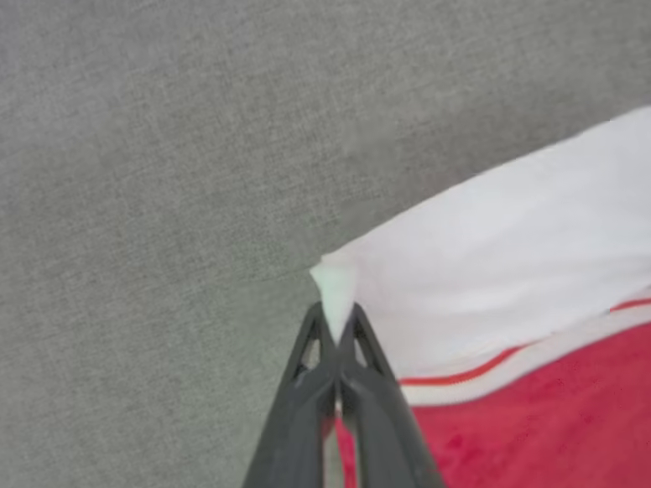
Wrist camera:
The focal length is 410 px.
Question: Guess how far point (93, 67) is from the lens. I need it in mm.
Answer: approximately 177 mm

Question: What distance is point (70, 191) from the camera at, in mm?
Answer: approximately 177 mm

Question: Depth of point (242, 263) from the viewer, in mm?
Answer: approximately 165 mm

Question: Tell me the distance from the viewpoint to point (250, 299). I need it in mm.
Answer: approximately 165 mm

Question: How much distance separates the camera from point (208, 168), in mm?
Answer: approximately 168 mm

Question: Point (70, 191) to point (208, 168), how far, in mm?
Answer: approximately 62 mm

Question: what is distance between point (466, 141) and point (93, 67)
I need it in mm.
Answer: approximately 158 mm

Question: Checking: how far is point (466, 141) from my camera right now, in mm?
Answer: approximately 155 mm

